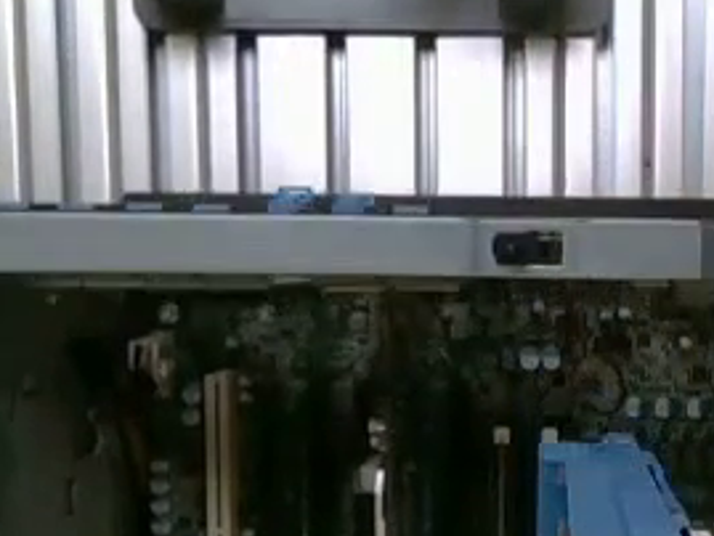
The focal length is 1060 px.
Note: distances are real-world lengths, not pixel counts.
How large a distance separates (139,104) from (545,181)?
0.594 ft

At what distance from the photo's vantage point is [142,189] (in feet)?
1.610

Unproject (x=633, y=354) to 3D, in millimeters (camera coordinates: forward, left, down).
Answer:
(440, -118, 37)

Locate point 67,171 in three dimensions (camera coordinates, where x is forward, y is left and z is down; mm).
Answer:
(496, 124, -41)

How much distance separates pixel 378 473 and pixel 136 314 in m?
0.139

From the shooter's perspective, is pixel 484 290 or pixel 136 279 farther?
pixel 484 290

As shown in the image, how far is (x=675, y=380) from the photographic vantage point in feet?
1.437

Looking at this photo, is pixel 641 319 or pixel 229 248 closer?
pixel 229 248

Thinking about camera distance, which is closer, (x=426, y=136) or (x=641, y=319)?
(x=641, y=319)

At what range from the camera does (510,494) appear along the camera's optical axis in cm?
44.6

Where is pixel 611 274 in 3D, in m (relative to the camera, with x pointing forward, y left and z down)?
(0.296, -0.073, 0.002)

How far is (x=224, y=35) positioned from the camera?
0.489 meters

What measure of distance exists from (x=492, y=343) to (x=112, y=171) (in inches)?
7.24

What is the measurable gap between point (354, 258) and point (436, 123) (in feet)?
0.598

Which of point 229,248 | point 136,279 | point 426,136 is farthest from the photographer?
point 426,136

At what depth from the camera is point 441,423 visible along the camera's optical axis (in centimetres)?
45.2

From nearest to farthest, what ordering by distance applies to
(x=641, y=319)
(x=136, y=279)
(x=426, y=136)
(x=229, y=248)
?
(x=229, y=248)
(x=136, y=279)
(x=641, y=319)
(x=426, y=136)

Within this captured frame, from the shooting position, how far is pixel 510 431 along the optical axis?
1.448 ft

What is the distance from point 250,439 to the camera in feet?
1.528

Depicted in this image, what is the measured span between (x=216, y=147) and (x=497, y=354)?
154 mm

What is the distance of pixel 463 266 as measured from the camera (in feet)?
0.990

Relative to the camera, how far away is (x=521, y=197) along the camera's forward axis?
450 mm

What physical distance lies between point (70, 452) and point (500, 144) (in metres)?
0.218
